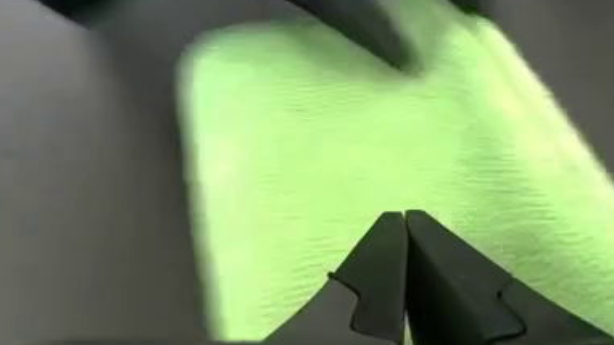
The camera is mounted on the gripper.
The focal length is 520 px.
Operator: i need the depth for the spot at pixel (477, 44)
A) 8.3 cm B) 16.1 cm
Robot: B
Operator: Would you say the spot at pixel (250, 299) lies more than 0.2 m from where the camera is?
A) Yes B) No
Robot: B
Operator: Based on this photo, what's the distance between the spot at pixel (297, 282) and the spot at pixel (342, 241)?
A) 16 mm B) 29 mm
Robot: A
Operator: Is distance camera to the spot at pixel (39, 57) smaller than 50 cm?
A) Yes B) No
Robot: A
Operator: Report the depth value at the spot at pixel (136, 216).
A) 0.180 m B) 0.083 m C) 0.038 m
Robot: A
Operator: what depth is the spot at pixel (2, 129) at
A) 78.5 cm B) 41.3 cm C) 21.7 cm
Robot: C
